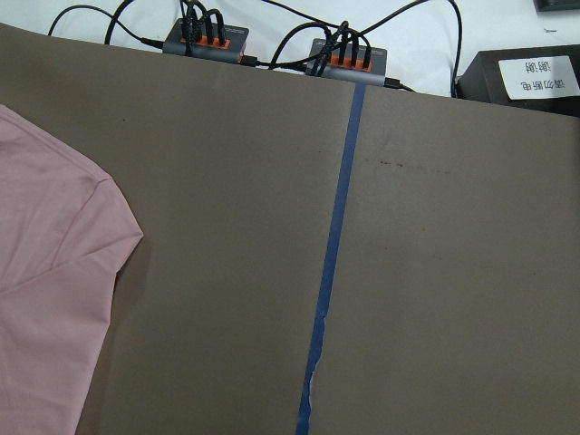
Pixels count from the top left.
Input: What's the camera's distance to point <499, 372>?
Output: 13.3 in.
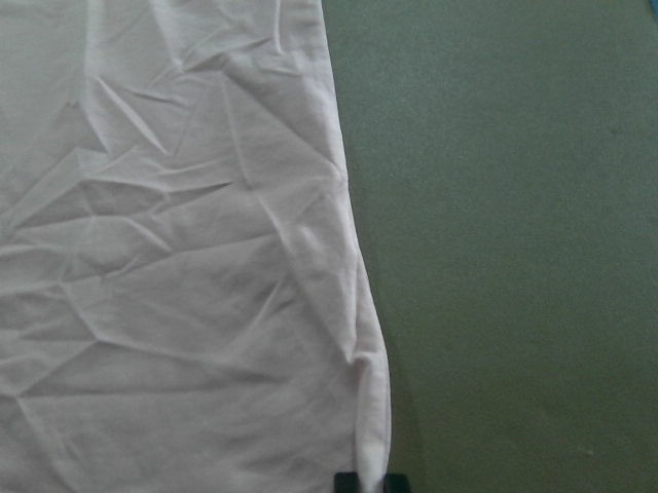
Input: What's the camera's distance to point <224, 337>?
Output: 6.8 in.
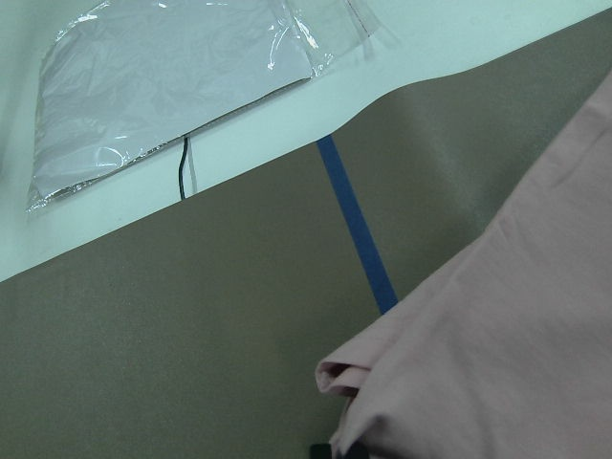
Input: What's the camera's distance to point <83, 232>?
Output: 18.0 in.
